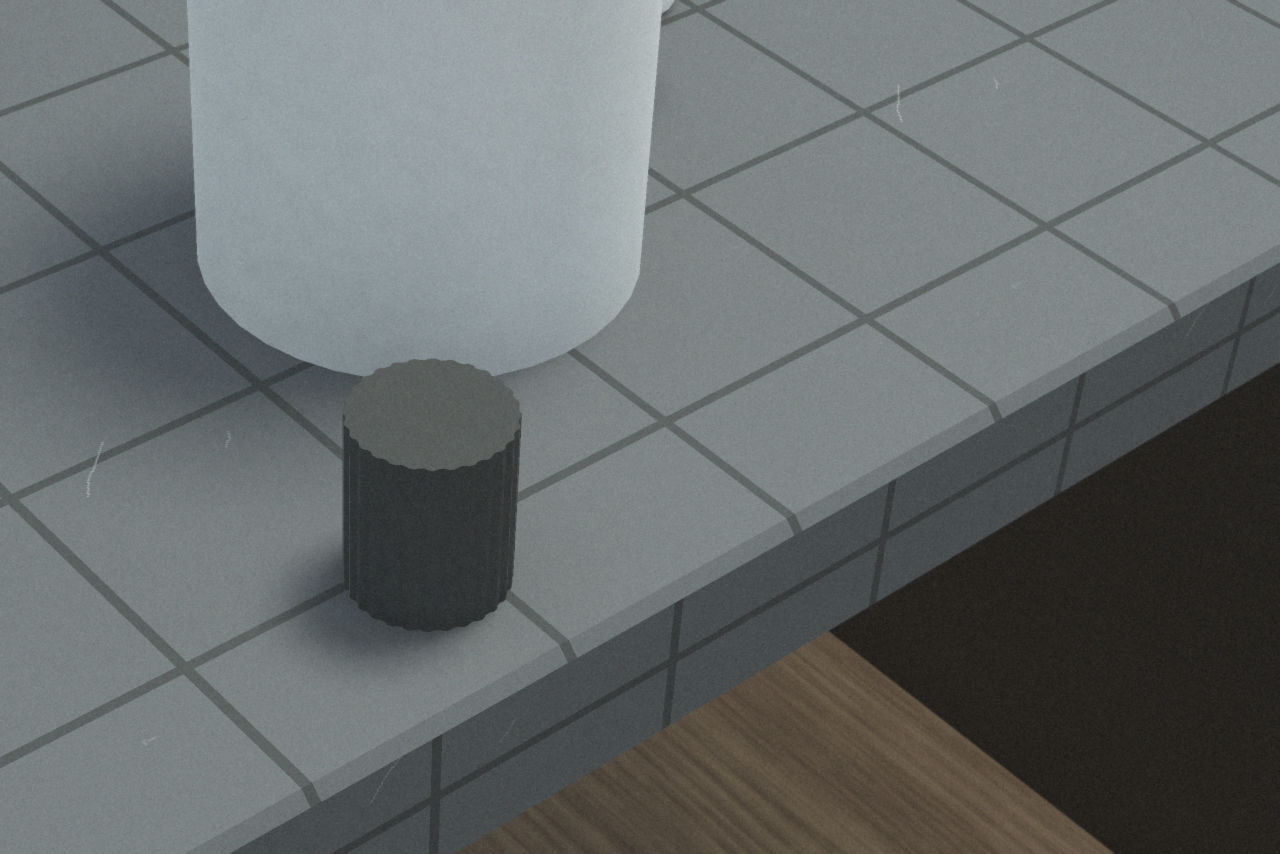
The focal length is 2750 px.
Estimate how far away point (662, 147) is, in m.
0.485
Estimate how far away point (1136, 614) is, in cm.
122.6
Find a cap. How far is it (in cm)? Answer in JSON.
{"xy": [429, 493], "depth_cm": 36.9}
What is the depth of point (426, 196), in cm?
40.6
